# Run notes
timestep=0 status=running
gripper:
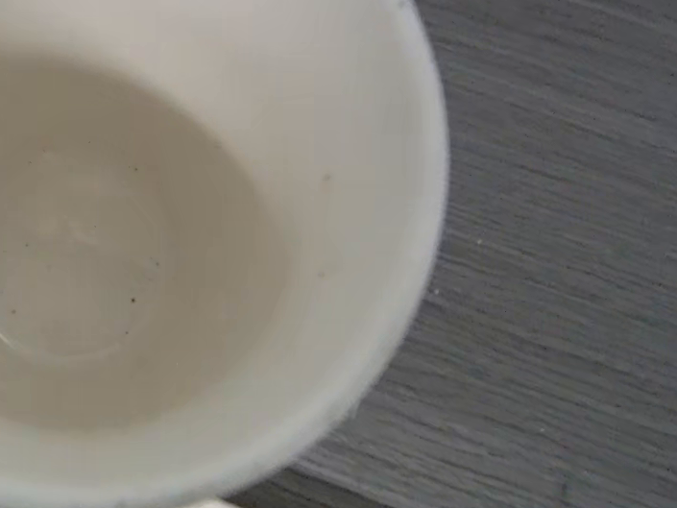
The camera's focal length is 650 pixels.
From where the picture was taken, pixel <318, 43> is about 3.5 inches away.
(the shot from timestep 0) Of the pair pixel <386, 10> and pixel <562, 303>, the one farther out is pixel <562, 303>.
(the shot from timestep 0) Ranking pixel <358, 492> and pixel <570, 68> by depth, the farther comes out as pixel <570, 68>.
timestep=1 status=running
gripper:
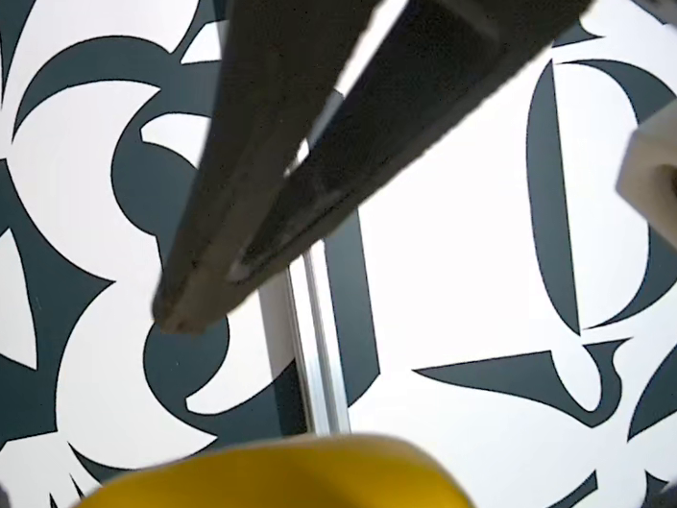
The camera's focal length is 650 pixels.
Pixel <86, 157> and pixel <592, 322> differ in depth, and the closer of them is pixel <86, 157>.
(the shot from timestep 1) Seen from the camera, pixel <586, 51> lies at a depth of 24.8 inches.
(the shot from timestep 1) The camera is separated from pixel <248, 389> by 23.4 inches.
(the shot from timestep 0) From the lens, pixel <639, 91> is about 10.5 inches away.
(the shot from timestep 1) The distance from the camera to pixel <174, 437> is 22.8 inches.
